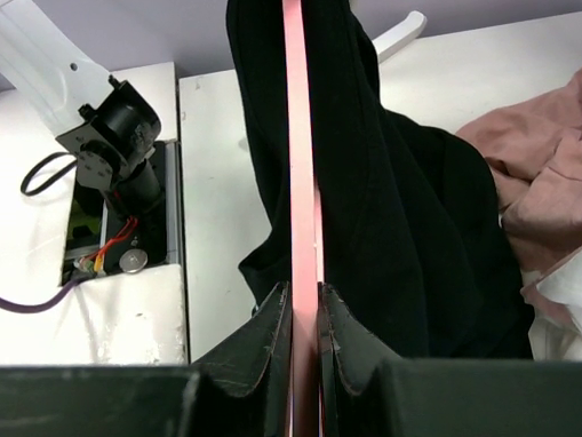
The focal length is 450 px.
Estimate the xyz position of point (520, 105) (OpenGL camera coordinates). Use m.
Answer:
(0.305, 0.149, -0.587)

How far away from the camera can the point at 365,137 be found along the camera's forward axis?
0.605 ft

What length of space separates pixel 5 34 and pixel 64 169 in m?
0.243

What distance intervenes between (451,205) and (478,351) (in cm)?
15.4

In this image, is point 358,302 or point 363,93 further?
point 358,302

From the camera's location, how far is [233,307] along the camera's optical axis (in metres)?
0.451

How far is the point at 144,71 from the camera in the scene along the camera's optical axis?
0.719 metres

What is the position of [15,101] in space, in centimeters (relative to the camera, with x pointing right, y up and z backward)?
(-42.3, 18.0, -70.2)

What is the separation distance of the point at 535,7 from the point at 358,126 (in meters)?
0.754

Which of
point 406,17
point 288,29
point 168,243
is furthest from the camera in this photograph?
point 406,17

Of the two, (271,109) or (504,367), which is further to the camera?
(271,109)

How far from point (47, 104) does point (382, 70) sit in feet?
1.524

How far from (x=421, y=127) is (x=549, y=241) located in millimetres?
196

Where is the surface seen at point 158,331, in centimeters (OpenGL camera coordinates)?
(-12.9, -11.0, -43.9)

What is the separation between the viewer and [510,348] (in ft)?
1.227

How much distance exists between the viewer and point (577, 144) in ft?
1.478

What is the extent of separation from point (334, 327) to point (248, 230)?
0.414m

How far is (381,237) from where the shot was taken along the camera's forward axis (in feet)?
0.647

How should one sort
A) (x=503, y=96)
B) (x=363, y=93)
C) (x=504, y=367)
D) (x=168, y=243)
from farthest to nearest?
(x=503, y=96) → (x=168, y=243) → (x=363, y=93) → (x=504, y=367)

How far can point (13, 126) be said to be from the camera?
0.663 metres

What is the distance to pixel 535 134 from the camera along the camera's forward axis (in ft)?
1.668

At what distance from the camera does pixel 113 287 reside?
474 mm

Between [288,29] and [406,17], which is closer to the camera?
[288,29]
